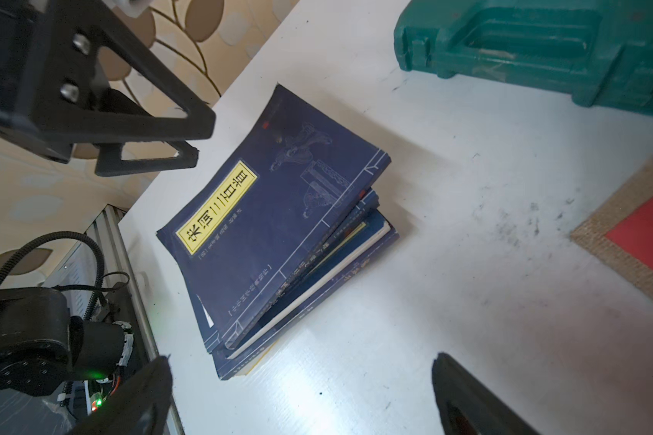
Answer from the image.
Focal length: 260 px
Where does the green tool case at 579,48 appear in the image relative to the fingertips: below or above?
above
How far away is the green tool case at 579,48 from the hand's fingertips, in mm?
297 millimeters
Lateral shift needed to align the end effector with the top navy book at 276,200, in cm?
left: 1.9 centimeters
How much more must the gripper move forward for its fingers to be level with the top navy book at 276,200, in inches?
5.8 inches
